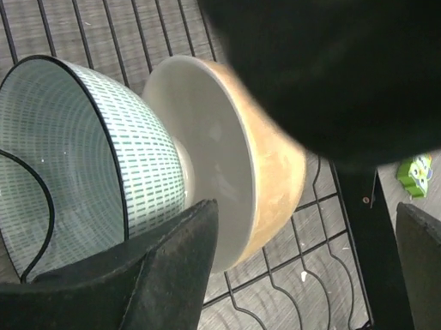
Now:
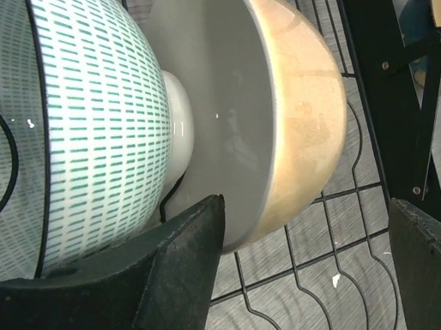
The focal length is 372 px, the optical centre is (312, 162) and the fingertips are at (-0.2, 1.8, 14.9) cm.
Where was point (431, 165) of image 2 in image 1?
[376, 179]
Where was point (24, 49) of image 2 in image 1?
[54, 120]
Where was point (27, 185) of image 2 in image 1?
[65, 223]
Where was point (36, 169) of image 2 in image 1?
[70, 210]
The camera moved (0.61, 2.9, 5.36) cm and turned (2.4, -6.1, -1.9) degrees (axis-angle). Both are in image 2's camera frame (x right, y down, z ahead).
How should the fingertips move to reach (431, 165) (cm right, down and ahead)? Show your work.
Same point in image 1: (376, 179)
Lens distortion: small
With the camera's turn undone = (376, 179) rotated by (-2.4, 6.1, 1.9) degrees = (417, 198)
Shift in y = 198 - 165 = 33 px
Pixels from centre = 198 - 162 = 36 px
Depth = (focal length * move down - pixels from centre * move ahead) / shift = (372 * 2.9 - 36 * 5.36) / 33 = (1078.8 - 192.96) / 33 = 885.84 / 33 = 26.8 cm
Right of the camera = (x - centre x) * depth / focal length = (431 - 312) * 26.8 / 372 = 8.6 cm
Down from the camera = (y - centre y) * depth / focal length = (165 - 162) * 26.8 / 372 = 0.2 cm
Offset = (right, down, depth) - fingertips = (8.6, 0.2, 26.8) - (-0.2, 1.8, 14.9) = (8.8, -1.6, 11.9) cm
Between the fingers? no
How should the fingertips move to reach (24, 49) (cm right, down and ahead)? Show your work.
Same point in image 1: (54, 120)
Lens distortion: small
With the camera's turn undone = (54, 120) rotated by (-2.4, 6.1, 1.9) degrees = (111, 131)
Shift in x = 111 - 24 = 87 px
Pixels from centre = 111 - 312 = -201 px
Depth = (focal length * move right - pixels from centre * move ahead) / shift = (372 * 0.61 - (-201) * 5.36) / 87 = (226.92 - (-1077.36)) / 87 = 1304.28 / 87 = 15.0 cm
Right of the camera ≈ -11.8 cm
Down from the camera ≈ -4.7 cm
Offset = (right, down, depth) - fingertips = (-11.8, -4.7, 15.0) - (-0.2, 1.8, 14.9) = (-11.6, -6.5, 0.1) cm
Between the fingers? no
